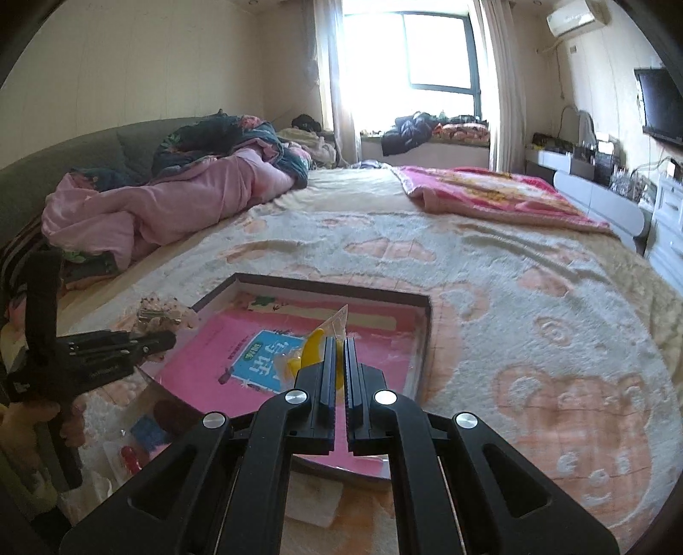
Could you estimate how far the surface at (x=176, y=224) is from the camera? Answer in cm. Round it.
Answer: Estimated at 68cm.
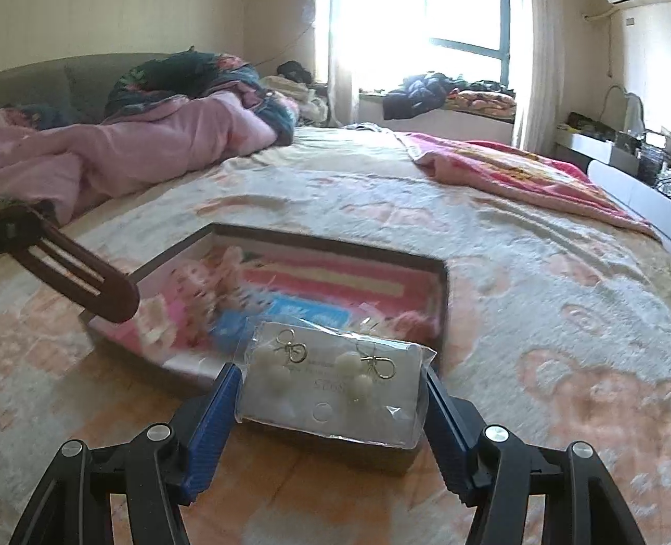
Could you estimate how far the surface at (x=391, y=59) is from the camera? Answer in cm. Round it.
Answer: Estimated at 263cm.
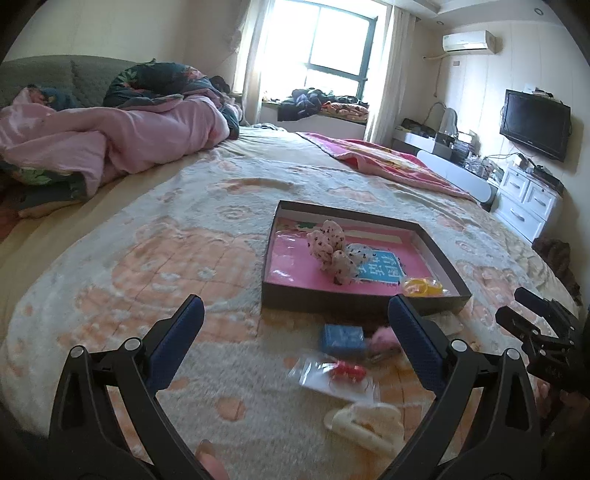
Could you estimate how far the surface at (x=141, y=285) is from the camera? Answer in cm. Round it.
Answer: Estimated at 23cm.
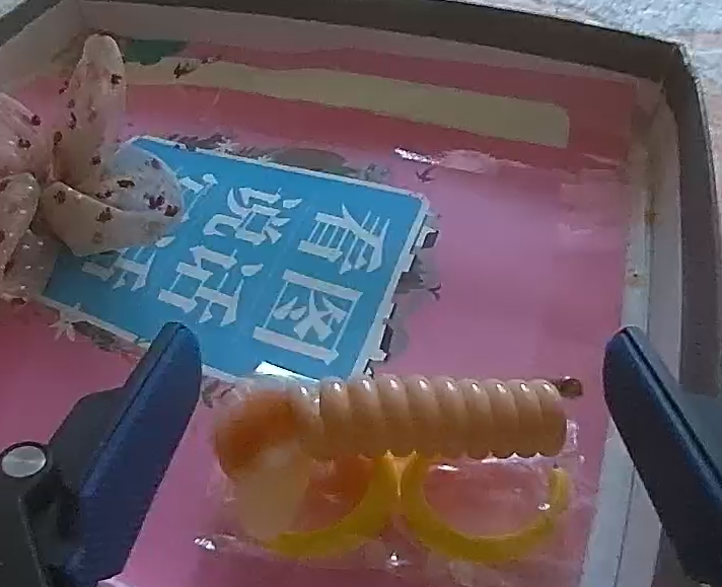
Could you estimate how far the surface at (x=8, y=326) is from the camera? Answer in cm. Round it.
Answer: Estimated at 18cm.
